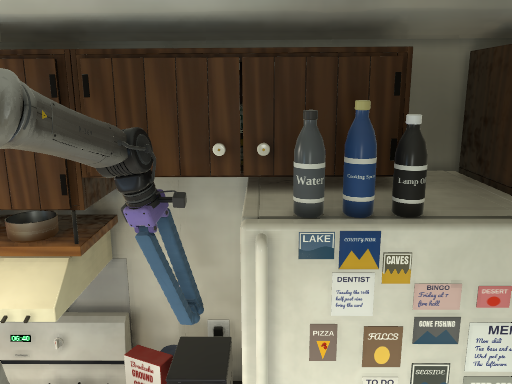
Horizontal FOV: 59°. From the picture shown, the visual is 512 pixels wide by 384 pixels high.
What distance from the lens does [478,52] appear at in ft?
4.582

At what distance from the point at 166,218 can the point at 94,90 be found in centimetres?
48.0

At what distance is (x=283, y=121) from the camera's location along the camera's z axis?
1.197 metres

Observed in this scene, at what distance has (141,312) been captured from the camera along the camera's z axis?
1682mm

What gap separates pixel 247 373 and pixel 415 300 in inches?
15.91

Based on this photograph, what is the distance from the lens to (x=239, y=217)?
1593 mm

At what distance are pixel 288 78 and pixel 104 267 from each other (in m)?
0.977

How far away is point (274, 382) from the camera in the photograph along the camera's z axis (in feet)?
3.322

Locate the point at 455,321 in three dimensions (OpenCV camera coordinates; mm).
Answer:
(431, 280, 969)

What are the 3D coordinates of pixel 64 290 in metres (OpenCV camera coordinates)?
(-0.528, 0.272, 1.237)

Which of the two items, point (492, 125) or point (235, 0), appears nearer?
point (235, 0)

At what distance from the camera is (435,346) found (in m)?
0.986

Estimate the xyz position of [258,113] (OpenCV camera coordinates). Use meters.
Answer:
(0.007, -0.209, 1.193)

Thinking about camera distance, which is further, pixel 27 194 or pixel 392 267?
pixel 27 194

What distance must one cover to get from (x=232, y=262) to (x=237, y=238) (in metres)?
0.094

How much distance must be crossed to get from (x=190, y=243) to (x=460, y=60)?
1103mm

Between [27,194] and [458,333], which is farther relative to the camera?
[27,194]

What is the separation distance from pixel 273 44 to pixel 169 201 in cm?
80.9

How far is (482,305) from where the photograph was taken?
37.79 inches

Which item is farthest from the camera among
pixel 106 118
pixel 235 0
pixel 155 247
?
pixel 106 118

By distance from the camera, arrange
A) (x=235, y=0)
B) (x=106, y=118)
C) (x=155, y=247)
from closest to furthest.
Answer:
(x=155, y=247), (x=235, y=0), (x=106, y=118)

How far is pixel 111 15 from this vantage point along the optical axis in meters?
1.199

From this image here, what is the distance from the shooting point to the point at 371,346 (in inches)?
38.81
